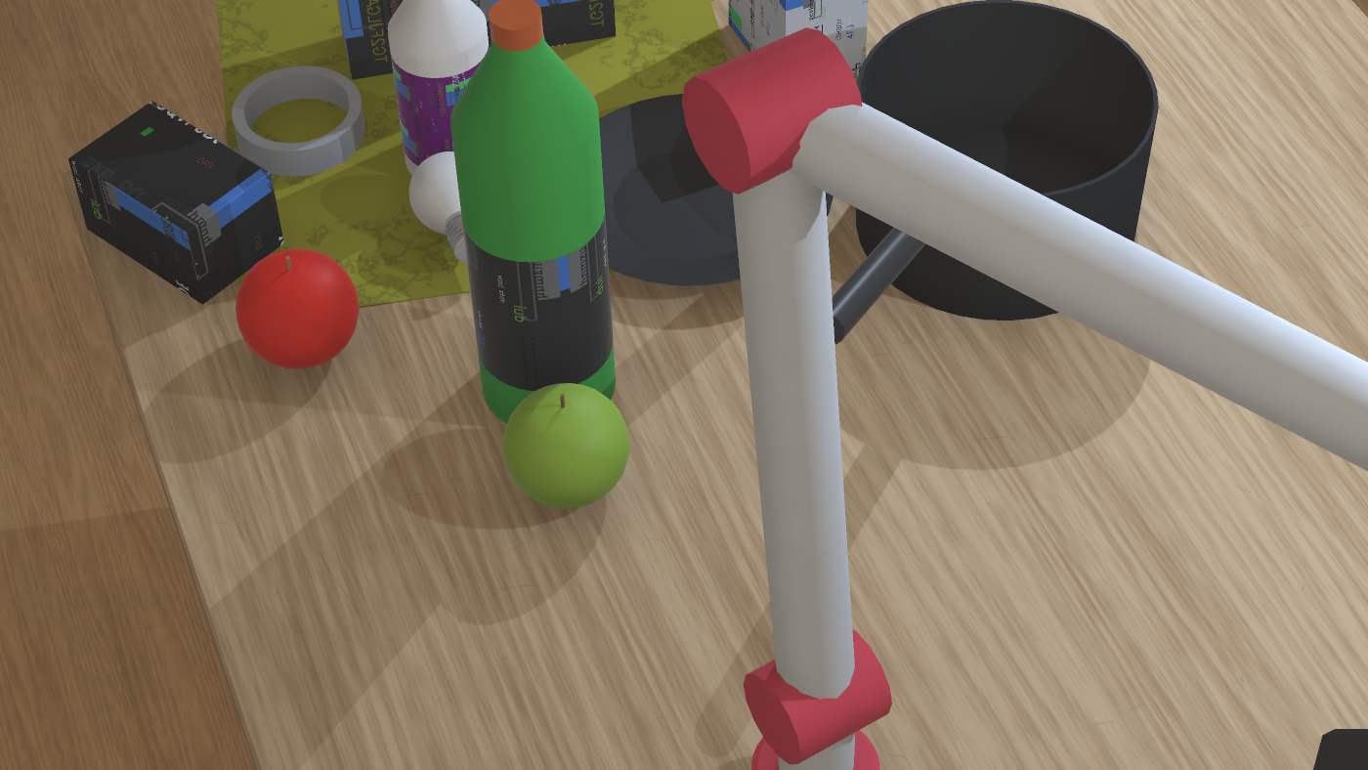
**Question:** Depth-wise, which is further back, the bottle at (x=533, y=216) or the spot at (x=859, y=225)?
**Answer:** The spot at (x=859, y=225).

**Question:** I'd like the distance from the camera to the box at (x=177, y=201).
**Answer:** 1.73 meters.

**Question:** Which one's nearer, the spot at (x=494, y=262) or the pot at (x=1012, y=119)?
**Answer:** The spot at (x=494, y=262).

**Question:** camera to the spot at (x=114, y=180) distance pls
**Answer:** 1.74 meters.

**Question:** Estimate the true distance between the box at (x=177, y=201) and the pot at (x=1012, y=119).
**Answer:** 0.59 meters.

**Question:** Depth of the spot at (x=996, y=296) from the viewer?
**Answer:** 1.71 meters.

